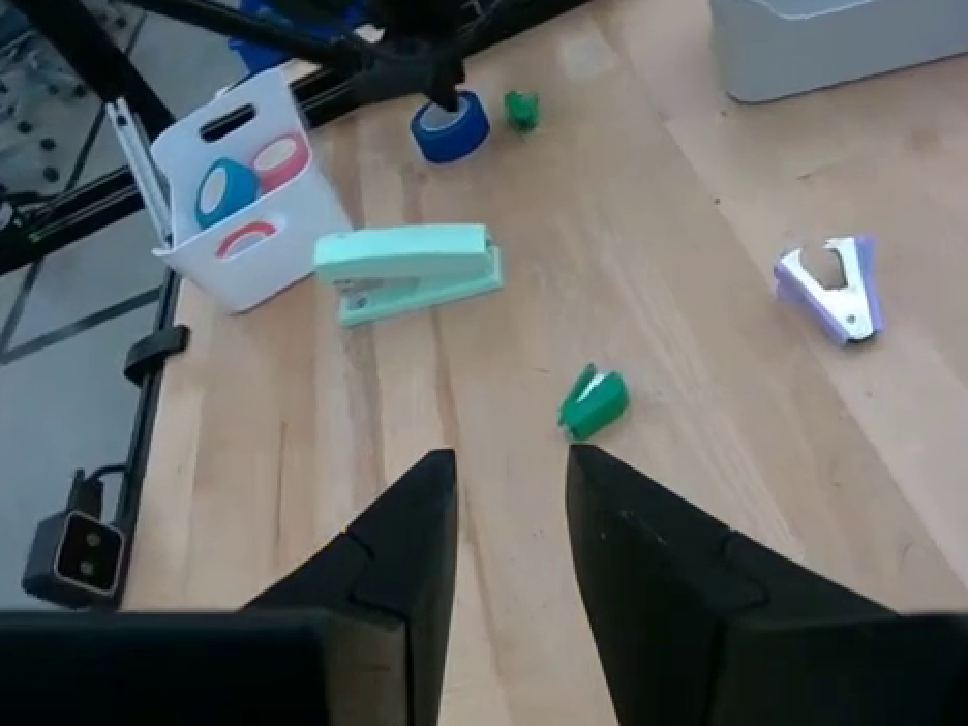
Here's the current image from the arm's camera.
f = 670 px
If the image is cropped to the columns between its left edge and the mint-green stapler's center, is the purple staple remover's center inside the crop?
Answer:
No
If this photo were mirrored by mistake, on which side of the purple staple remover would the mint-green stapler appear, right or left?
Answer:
Right
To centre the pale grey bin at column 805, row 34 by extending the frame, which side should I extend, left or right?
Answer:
Right
